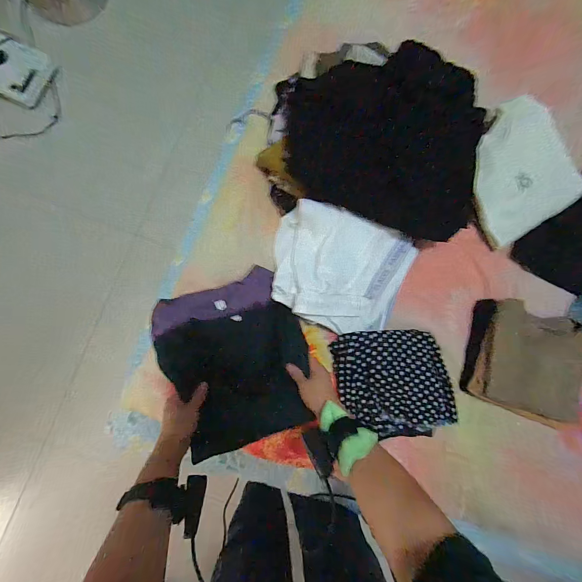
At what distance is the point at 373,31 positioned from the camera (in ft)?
2.42

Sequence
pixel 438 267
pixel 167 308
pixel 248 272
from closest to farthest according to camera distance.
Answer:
pixel 167 308
pixel 248 272
pixel 438 267

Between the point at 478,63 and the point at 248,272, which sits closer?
the point at 248,272

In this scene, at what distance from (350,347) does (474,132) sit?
46.1cm

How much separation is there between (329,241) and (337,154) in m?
0.16

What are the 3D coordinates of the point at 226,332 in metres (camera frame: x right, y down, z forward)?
(-0.124, 0.080, 0.551)

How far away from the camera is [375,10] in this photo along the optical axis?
0.71m

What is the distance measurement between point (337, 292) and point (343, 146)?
10.71 inches

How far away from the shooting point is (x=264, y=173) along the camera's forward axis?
1.906 feet

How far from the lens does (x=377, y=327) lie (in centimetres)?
61.6

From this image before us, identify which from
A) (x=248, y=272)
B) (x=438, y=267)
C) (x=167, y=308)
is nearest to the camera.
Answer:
(x=167, y=308)

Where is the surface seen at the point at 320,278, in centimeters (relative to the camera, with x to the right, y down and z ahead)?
(5.7, -2.3, 55.7)

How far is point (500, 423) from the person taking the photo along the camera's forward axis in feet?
2.11

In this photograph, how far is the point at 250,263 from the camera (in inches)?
22.46

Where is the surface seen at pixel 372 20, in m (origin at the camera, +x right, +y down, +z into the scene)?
(0.205, -0.684, 0.725)

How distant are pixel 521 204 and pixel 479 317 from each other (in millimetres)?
255

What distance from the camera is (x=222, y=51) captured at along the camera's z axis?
26.35 inches

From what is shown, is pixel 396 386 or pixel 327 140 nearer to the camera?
pixel 327 140

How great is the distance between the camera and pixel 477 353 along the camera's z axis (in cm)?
63.3

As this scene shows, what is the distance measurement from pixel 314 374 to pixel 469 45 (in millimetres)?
851

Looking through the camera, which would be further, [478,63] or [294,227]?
[478,63]

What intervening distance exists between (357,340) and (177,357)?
342 millimetres

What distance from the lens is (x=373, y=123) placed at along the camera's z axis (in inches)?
20.45
